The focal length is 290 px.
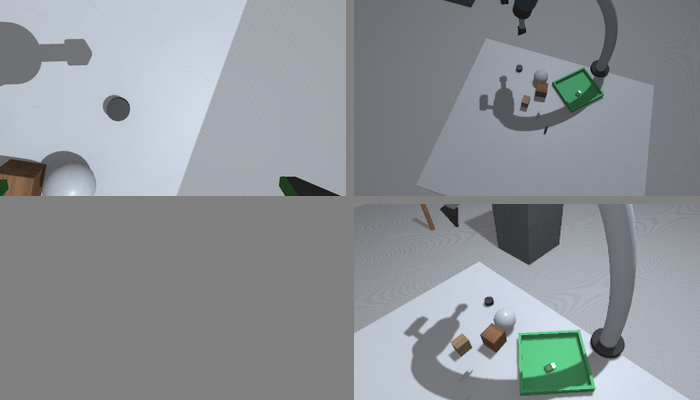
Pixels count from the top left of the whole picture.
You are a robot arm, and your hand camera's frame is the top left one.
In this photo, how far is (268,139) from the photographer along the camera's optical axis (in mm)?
1467

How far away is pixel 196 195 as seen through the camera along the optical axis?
144.6 cm

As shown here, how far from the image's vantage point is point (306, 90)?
4.813ft

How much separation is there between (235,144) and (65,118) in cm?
116.1

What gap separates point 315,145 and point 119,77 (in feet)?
4.590

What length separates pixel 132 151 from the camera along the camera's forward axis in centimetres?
41.9

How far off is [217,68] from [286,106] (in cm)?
116.1

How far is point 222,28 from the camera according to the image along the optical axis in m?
0.418

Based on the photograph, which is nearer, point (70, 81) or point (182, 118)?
point (70, 81)

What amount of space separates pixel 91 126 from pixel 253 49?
1.157 meters

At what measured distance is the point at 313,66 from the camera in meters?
1.459

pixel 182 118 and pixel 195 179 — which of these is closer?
pixel 182 118

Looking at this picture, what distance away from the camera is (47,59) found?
39.0cm

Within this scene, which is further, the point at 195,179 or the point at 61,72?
the point at 195,179

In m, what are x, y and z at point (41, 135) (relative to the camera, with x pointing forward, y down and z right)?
(0.399, 0.052, -0.182)

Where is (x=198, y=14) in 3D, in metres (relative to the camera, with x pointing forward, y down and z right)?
(0.411, -0.118, 0.036)

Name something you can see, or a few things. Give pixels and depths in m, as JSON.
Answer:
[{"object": "block", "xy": [23, 177], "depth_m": 0.350}, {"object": "cap", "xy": [118, 109], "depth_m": 0.393}]

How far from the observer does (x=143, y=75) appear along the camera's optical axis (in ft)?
1.343
